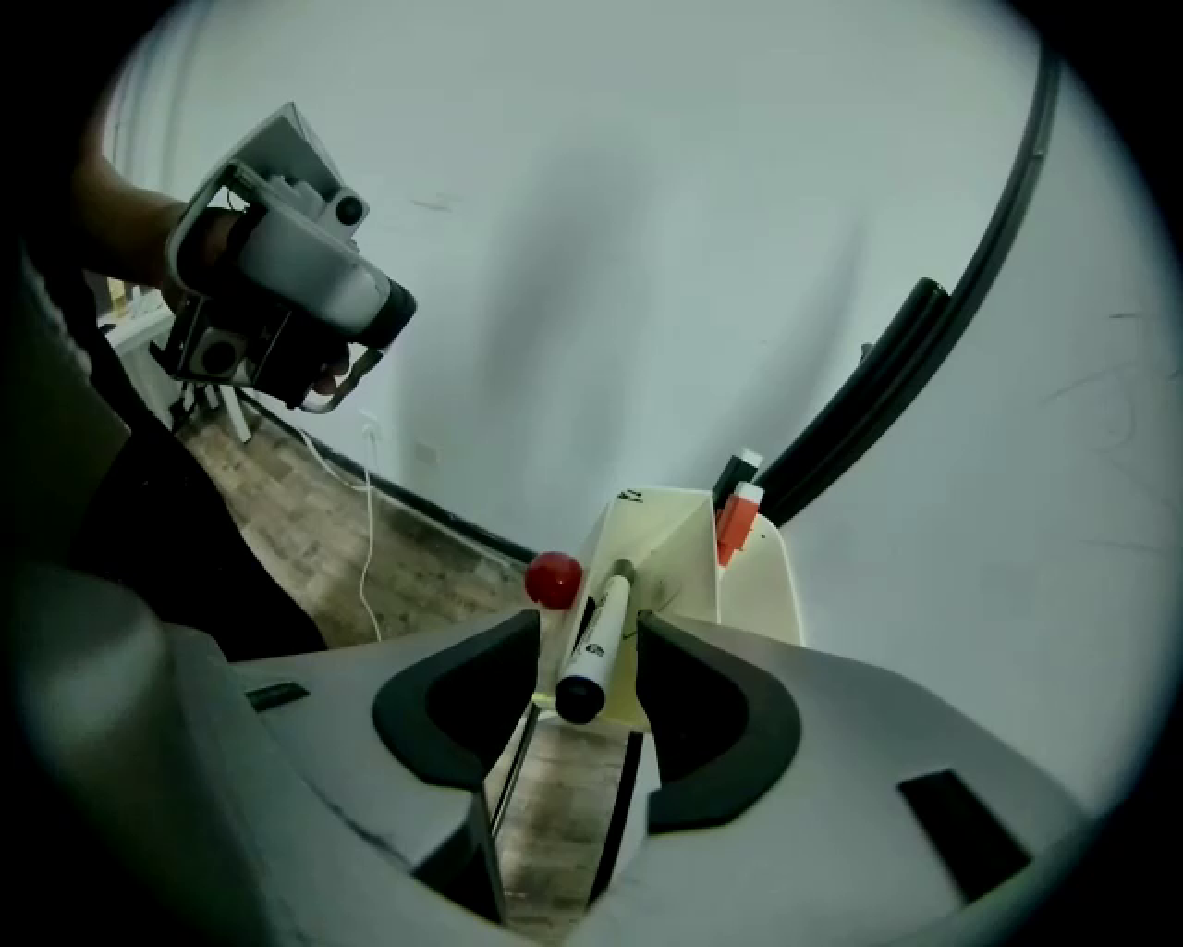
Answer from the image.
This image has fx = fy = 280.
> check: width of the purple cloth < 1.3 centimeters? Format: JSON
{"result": null}
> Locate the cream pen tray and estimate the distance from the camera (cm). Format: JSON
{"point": [679, 541], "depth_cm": 15.8}
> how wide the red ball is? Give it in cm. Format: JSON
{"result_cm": 2.8}
